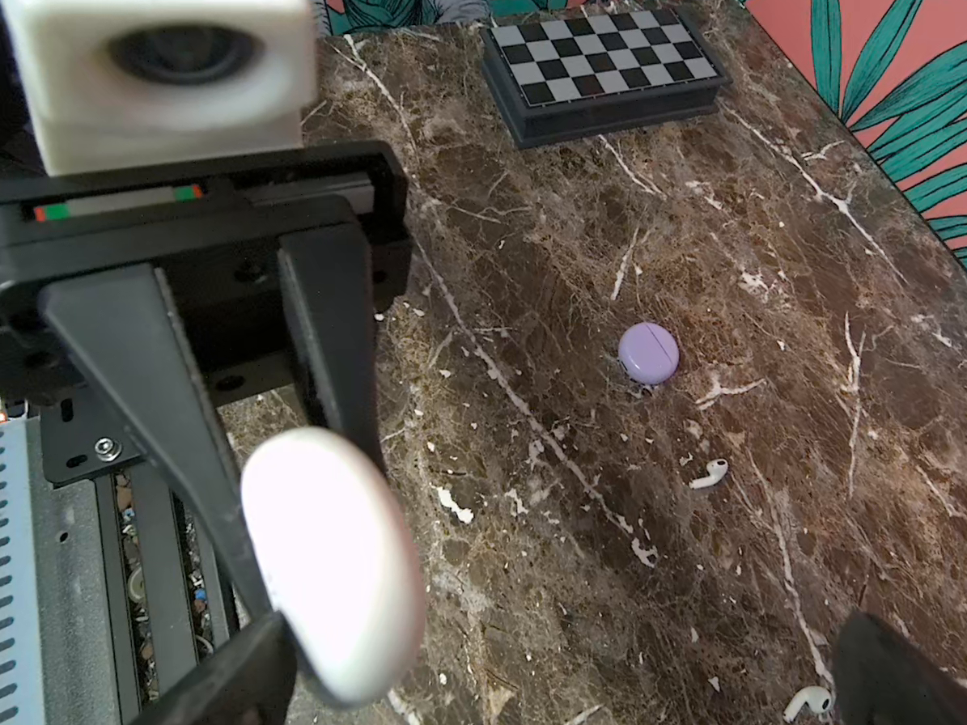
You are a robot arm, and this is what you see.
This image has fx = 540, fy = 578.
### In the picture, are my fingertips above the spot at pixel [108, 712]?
Yes.

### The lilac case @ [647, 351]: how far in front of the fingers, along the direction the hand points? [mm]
Close to 322 mm.

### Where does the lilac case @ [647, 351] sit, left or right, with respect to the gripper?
The answer is right.

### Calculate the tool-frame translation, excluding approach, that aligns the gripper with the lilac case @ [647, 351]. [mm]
Shift 73 mm to the right and 121 mm down.

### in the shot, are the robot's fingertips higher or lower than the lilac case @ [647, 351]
The robot's fingertips are lower in the shot.

